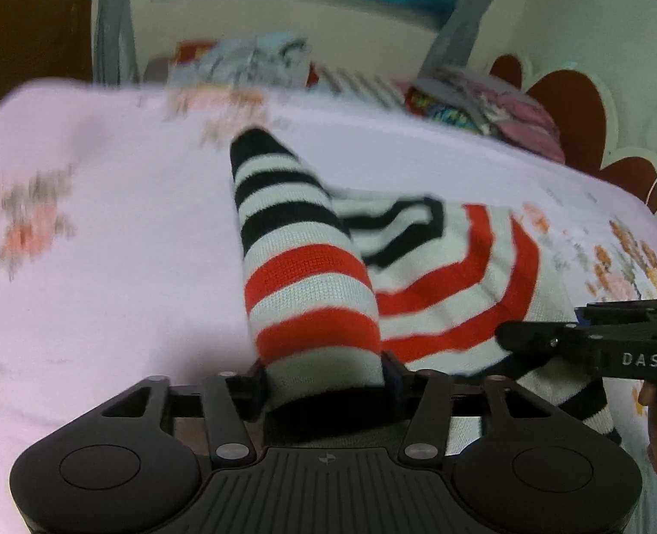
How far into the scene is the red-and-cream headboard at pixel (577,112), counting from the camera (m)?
1.088
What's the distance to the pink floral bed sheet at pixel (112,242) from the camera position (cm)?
16.0
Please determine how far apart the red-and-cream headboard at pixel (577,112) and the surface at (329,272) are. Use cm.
173.0
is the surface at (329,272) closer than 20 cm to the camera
yes
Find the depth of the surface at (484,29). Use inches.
55.4
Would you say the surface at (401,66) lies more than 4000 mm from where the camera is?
no
